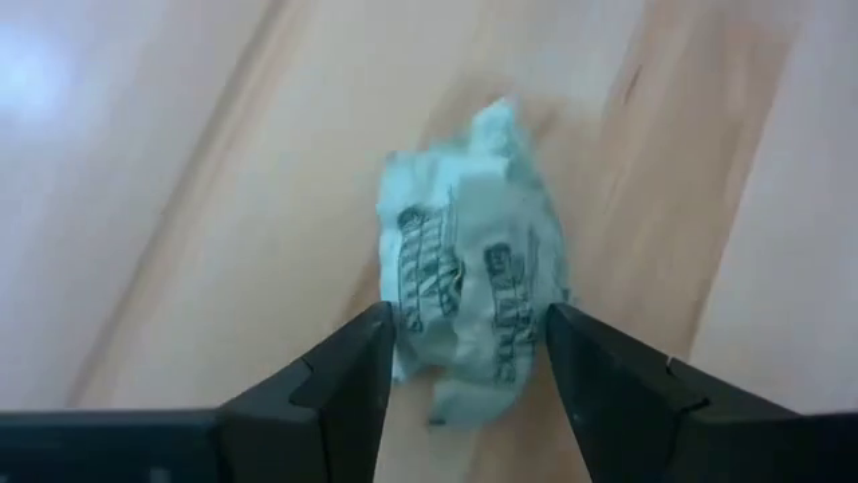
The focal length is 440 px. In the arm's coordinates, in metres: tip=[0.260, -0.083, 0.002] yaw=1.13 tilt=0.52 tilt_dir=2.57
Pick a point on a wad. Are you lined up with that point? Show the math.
Wad: pixel (401, 329)
Going straight down, the gripper lands at: (472, 321)
Offset right in the image ~ -0.018 m
Offset up in the image ~ -0.002 m
Image right, in the arm's axes = (cos(yaw), sin(yaw)) = (cos(1.13), sin(1.13)) = (0.427, 0.904)
Image up, in the arm's axes = (-sin(yaw), cos(yaw)) = (-0.904, 0.427)
Move = offset right * image right + offset up * image up = -0.018 * (0.427, 0.904) + (-0.002) * (-0.904, 0.427) = (-0.006, -0.017) m
New position = tip + move = (0.260, -0.083) + (-0.006, -0.017) = (0.254, -0.100) m
Distance to move = sqrt((-0.006)**2 + (-0.017)**2) = 0.018 m
Lined up (within 0.02 m)? 0.018 < 0.02, so yes
